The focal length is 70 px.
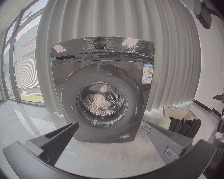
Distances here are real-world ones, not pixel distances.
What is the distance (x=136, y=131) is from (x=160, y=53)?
95.8 cm

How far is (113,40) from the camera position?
27.6cm

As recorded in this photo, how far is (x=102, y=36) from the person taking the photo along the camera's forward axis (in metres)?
0.270

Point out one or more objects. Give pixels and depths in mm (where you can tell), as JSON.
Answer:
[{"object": "drum", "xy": [102, 100]}, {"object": "washing machine", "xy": [100, 66], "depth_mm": 286}, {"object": "window", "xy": [24, 66]}]

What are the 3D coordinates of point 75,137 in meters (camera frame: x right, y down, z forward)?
(-0.350, 0.470, 0.502)

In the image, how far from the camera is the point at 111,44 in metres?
0.278

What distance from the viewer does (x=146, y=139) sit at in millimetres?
572

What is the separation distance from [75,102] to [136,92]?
343 millimetres

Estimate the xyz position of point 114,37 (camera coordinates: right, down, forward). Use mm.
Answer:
(14, -257, 274)

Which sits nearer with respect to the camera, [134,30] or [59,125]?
[134,30]

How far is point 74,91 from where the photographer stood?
320 millimetres

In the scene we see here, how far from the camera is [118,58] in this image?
301mm

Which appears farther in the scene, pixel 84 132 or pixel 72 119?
pixel 84 132

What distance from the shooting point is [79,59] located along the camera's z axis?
0.291 metres

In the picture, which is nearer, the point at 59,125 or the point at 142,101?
the point at 142,101

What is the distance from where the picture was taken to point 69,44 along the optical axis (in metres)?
0.261

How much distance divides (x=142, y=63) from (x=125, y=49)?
11.2cm

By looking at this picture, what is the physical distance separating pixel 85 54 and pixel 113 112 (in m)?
0.416
